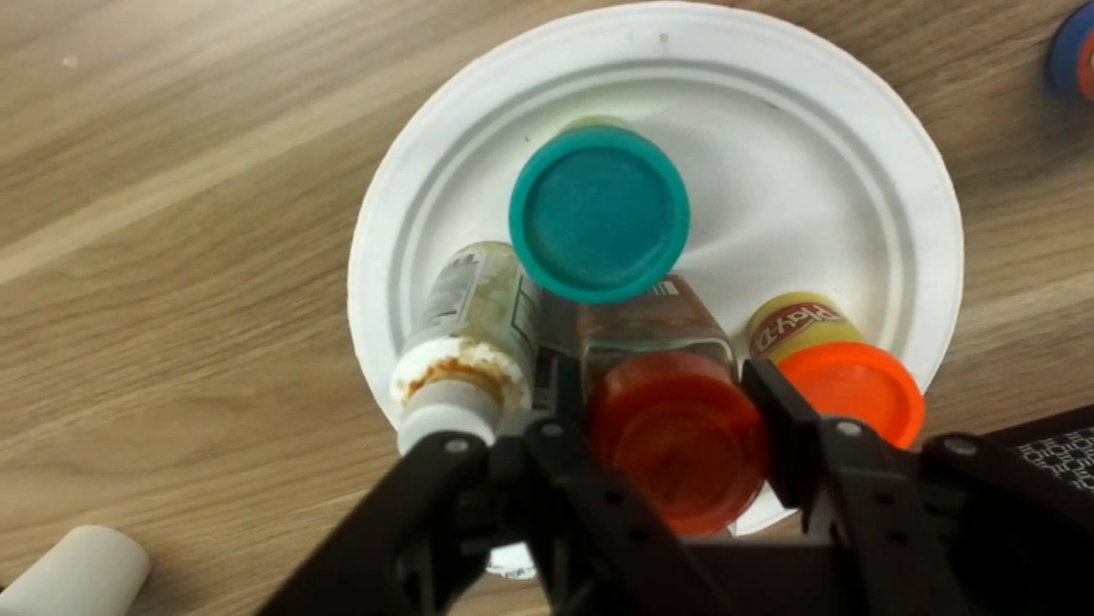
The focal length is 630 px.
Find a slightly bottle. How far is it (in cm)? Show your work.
Position in the image: (461, 375)
Endpoints: (406, 343), (534, 355)
Apparent size = √((534 - 406)² + (355 - 343)²) = 129 px
Actual size ≈ 3.8 cm
Distance = focal length · actual size / apparent size = 630 · 3.8 / 129 = 18.6 cm
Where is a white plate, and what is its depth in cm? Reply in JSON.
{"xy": [796, 142], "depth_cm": 21.1}
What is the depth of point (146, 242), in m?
0.249
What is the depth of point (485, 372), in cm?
17.5
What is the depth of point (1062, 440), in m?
0.247
